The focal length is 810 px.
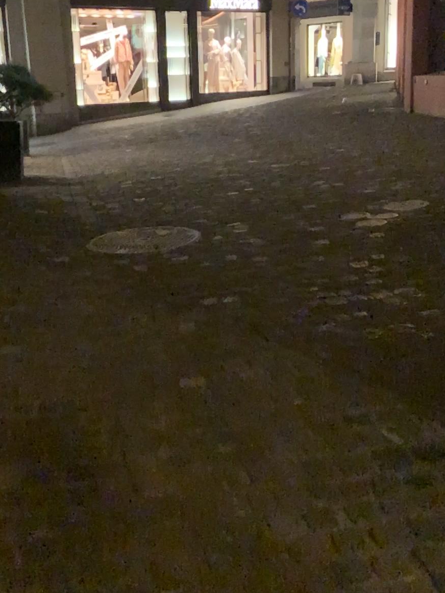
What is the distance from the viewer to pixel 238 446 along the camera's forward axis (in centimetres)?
251

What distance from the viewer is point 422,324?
3263 millimetres

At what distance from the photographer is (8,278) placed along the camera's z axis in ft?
13.4

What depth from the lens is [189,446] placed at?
2513 millimetres

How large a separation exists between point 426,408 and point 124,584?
118 cm

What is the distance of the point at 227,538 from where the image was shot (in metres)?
2.11

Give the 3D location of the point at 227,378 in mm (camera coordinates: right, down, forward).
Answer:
(17, 291, 2933)

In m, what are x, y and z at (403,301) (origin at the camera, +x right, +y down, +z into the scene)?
(0.78, 0.02, 3.51)

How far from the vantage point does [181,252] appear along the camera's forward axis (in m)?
4.51

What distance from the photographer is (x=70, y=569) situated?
78.3 inches

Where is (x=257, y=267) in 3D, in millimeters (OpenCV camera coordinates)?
(180, -149, 4138)

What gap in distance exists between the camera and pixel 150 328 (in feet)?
11.2

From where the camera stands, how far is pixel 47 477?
2.35 meters
